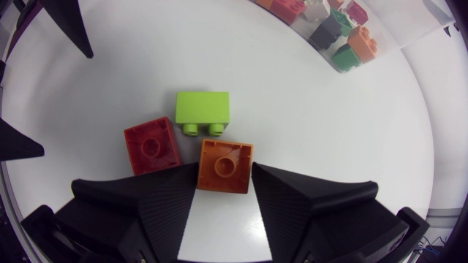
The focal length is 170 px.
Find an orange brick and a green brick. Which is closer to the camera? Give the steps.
Orange brick: at (227, 156), depth ≈ 11.7 cm
Green brick: at (202, 107), depth ≈ 9.5 cm
Compare the depths: 9.5 < 11.7
Closer to the camera: green brick
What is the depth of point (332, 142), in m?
0.136
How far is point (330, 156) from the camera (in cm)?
13.3
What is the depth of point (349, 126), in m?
0.143
